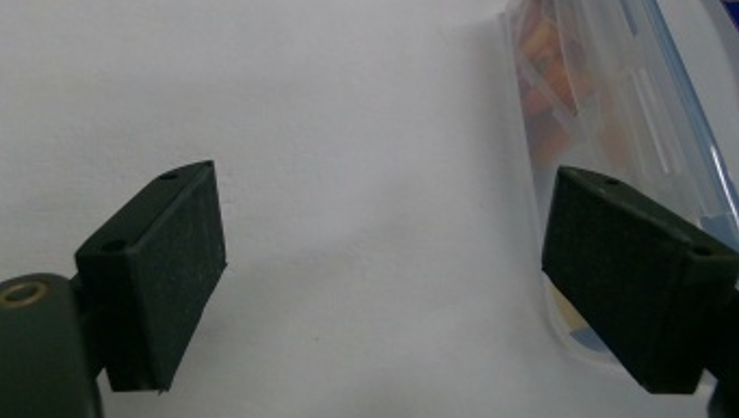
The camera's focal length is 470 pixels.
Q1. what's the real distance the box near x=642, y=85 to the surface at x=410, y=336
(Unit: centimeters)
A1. about 9.7 centimetres

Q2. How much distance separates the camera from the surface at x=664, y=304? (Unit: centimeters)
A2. about 7.5 centimetres

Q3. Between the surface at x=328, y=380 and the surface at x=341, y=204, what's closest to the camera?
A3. the surface at x=328, y=380

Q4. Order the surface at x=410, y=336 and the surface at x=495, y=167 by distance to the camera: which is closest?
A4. the surface at x=410, y=336

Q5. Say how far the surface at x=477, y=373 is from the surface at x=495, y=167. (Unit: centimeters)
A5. about 8.1 centimetres

